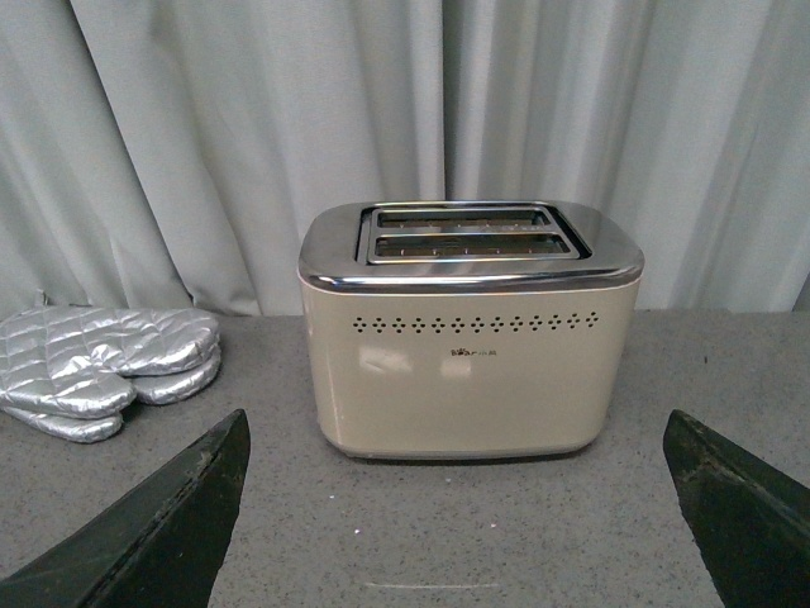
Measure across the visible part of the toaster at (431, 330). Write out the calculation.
Physical span ≈ 23.4 cm
Edges: (306, 330), (625, 330)
Span in pixels = 625 - 306 = 319 px
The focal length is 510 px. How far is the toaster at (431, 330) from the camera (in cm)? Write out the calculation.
Distance from the camera = focal length × physical span / span in pixels = 510 × 23.4 / 319 = 37.4 cm
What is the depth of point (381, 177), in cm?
56.6
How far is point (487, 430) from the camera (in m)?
0.400
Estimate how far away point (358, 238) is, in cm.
38.6
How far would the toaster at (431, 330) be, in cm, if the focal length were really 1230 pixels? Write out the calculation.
Distance from the camera = focal length × physical span / span in pixels = 1230 × 23.4 / 319 = 90.2 cm
